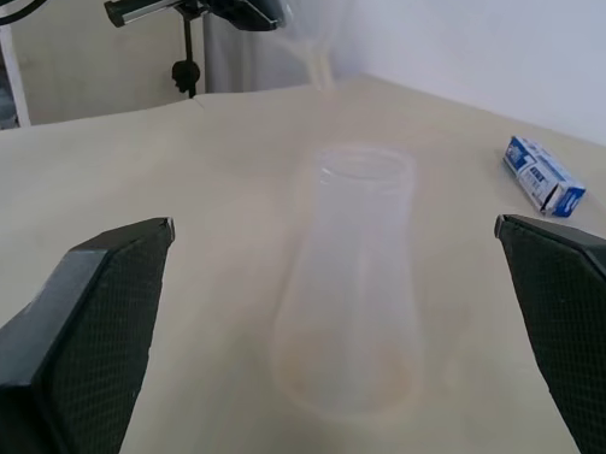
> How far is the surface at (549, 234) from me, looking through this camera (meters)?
Looking through the camera, the surface at (549, 234) is about 0.083 meters away.
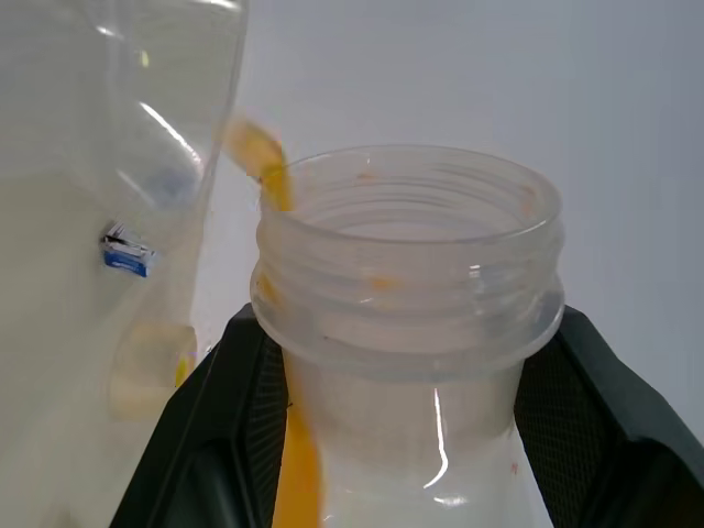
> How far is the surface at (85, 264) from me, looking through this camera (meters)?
Looking through the camera, the surface at (85, 264) is about 0.342 meters away.
